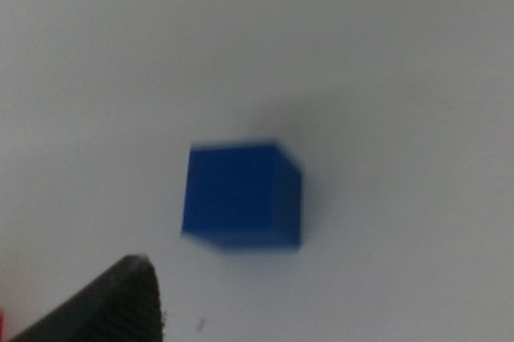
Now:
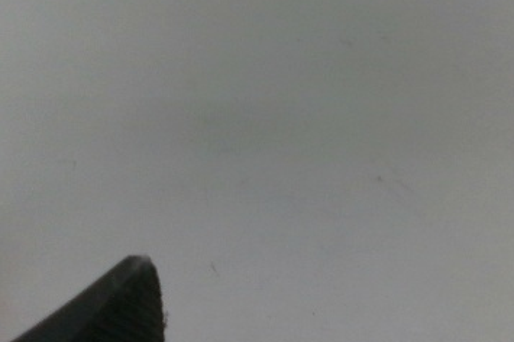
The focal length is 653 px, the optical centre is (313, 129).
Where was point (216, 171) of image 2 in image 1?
[230, 115]
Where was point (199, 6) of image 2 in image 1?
out of view
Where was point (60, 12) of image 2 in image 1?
out of view
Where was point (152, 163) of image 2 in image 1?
[160, 121]
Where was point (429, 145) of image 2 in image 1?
[466, 26]
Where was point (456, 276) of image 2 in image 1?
out of view
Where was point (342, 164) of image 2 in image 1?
[368, 73]
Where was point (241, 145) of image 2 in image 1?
[251, 79]
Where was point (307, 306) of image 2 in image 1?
[359, 244]
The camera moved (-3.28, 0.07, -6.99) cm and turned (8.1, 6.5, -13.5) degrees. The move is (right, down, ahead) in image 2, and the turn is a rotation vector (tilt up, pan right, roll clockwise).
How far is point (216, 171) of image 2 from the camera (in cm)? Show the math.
In image 1: (230, 115)
Lens distortion: small
Without the rotation = (230, 115) rotated by (-8.1, -6.5, 13.5) degrees = (148, 179)
Shift in x = 148 - 216 = -68 px
Pixels from centre = 148 - 313 = -165 px
Depth = (focal length * move right - pixels from centre * move ahead) / shift = (653 * (-3.28) - (-165) * (-6.99)) / (-68) = (-2141.84 - 1153.35) / (-68) = -3295.19 / (-68) = 48.5 cm
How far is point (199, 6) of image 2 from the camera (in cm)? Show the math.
In image 1: out of view, so can't triangulate
Estimated depth ≈ 57.5 cm
